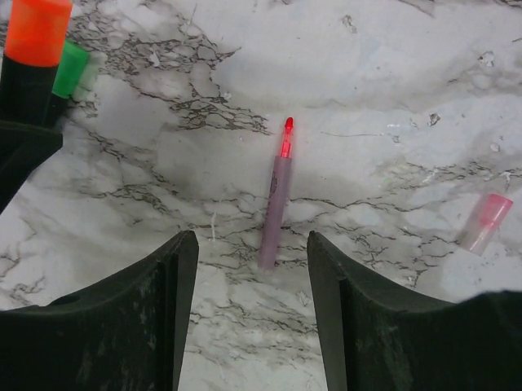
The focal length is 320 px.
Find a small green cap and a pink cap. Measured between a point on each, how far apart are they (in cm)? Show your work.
Small green cap: pixel (75, 57), depth ~ 20.5 cm
Pink cap: pixel (493, 208), depth ~ 20.1 cm
Difference across the image ~ 28.6 cm
Depth difference = 20.5 - 20.1 = 0.4 cm
Distance = sqrt(difference across the image**2 + depth difference**2) = sqrt(28.6**2 + 0.4**2) = 28.6 cm
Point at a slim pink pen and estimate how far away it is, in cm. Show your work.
Position in the image: (280, 185)
Edge pixels: (265, 270), (291, 117)
Apparent size = sqrt((291 - 265)**2 + (270 - 117)**2) = 155 px
Physical size ~ 10.6 cm
Depth = focal length * physical size / apparent size = 320 * 10.6 / 155 = 21.9 cm
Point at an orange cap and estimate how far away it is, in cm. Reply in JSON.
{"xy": [37, 30], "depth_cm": 15.2}
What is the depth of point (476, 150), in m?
0.199
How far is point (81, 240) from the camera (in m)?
0.238
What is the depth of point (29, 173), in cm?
18.7
